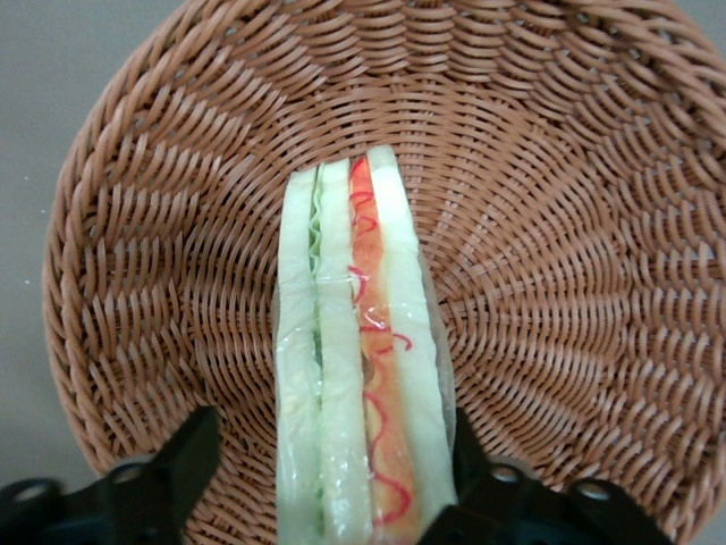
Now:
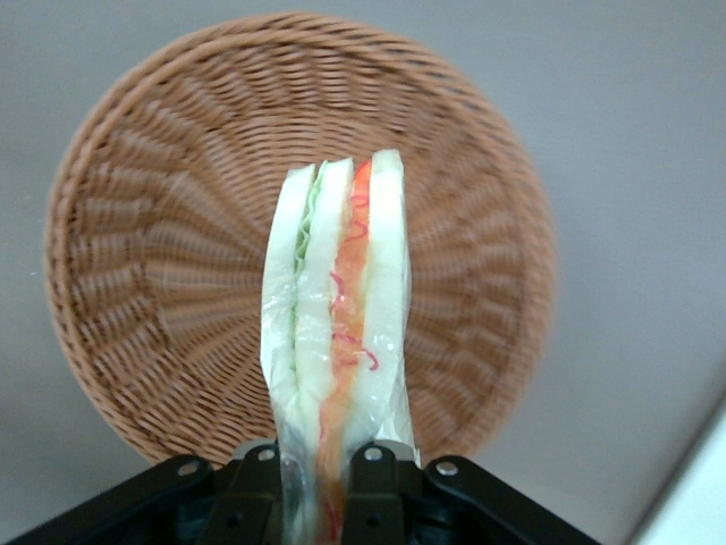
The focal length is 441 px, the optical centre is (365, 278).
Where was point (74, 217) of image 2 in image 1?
[93, 211]
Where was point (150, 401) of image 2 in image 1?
hidden
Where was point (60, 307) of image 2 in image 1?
[62, 339]
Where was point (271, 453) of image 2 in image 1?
on the gripper
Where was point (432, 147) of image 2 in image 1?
[604, 144]
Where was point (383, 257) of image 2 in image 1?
moved
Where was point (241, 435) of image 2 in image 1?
hidden
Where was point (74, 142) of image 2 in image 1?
[103, 100]
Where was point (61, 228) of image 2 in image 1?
[72, 227]
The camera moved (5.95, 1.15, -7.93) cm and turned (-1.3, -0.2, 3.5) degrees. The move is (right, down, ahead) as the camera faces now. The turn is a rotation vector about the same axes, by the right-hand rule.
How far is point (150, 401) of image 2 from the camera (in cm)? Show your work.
Same point in image 1: hidden, so can't triangulate
Estimated depth ≈ 28.6 cm
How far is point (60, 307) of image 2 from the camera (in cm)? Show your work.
Same point in image 1: (62, 339)
Lens distortion: small
Without the rotation = (62, 339) rotated by (1.3, 0.2, -3.5) degrees = (69, 347)
Parallax in y = 347 - 307 = 40 px
Pixels from centre = 347 - 278 = 69 px
Depth = (focal length × move down - pixels from centre × move ahead) / parallax = (441 × 1.15 - 69 × (-7.93)) / 40 = (507.15 - (-547.17)) / 40 = 1054.32 / 40 = 26.4 cm
